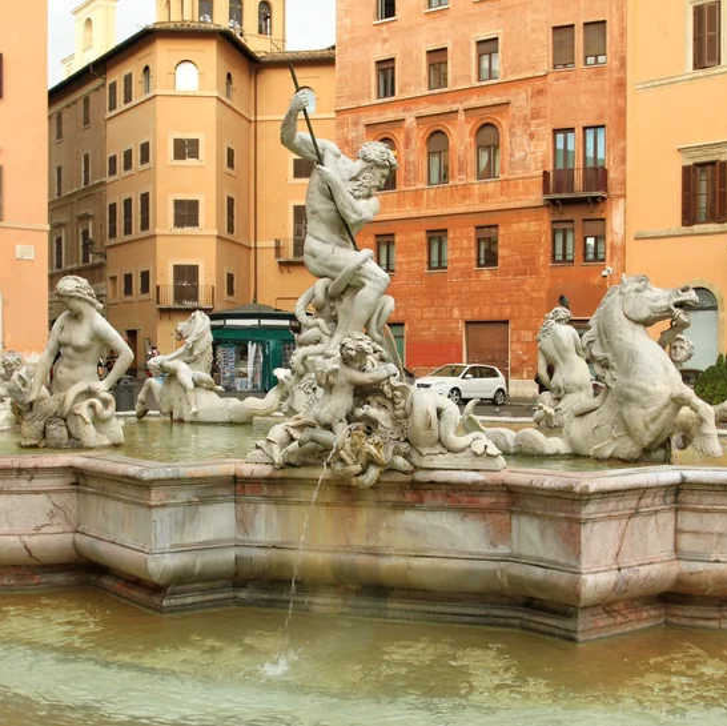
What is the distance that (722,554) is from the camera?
5.00 metres

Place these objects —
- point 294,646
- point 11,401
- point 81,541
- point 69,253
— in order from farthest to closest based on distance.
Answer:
1. point 69,253
2. point 11,401
3. point 81,541
4. point 294,646

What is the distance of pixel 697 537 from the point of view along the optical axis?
5042 millimetres

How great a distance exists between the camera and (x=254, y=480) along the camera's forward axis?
5268 millimetres

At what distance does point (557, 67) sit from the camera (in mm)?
31918

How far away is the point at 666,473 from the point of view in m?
4.93

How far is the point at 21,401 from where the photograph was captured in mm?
6829

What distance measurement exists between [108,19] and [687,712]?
61530 millimetres

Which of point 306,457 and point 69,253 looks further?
point 69,253

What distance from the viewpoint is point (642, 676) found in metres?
4.38

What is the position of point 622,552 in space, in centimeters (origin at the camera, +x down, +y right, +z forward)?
(88, 120, 484)

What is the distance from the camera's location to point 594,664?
453 cm

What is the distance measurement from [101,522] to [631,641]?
2775 millimetres

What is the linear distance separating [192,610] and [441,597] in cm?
127

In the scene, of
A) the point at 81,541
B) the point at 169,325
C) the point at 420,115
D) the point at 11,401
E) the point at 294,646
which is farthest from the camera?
the point at 169,325

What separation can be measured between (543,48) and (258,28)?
2355 cm

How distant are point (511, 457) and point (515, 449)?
0.42 feet

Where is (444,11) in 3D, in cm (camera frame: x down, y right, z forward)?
(-1160, 266, 3438)

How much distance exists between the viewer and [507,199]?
3274cm

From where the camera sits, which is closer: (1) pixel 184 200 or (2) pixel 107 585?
(2) pixel 107 585

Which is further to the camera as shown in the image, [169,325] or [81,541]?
[169,325]

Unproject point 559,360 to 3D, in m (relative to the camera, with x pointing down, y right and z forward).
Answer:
(-0.02, 1.50, 7.94)

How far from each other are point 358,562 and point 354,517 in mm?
223
